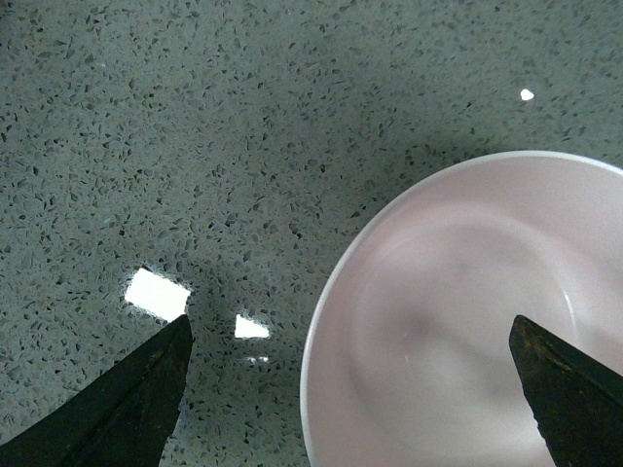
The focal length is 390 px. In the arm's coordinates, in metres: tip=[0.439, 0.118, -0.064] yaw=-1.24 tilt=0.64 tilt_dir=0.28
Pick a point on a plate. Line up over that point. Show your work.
Plate: at (502, 235)
Where the gripper would land: (331, 315)
Offset right in the picture ≈ 0.060 m
Offset up in the picture ≈ 0.028 m
Picture right, in the arm's axes = (cos(yaw), sin(yaw)) = (cos(-1.24), sin(-1.24)) = (0.325, -0.946)
Picture up, in the arm's axes = (-sin(yaw), cos(yaw)) = (0.946, 0.325)
Move = offset right * picture right + offset up * picture up = 0.060 * (0.325, -0.946) + 0.028 * (0.946, 0.325) = (0.046, -0.048) m
Goal = tip + move = (0.439, 0.118) + (0.046, -0.048) = (0.485, 0.070) m
Length of the move = sqrt(0.046^2 + (-0.048)^2) = 0.066 m
Lined up already (within 0.02 m)? 0.066 >= 0.02, so no
